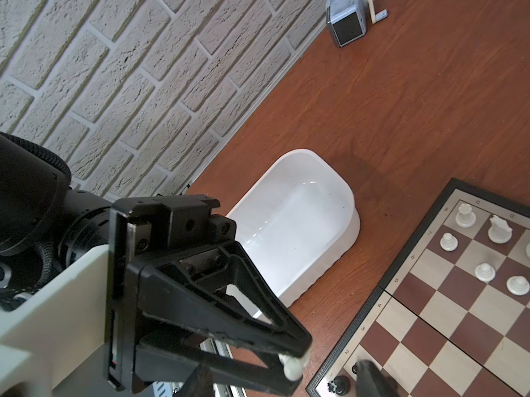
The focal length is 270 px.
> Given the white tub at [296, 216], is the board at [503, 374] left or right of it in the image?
Right
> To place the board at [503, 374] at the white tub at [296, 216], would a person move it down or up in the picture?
Up
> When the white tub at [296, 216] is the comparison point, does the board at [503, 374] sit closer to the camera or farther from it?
Closer
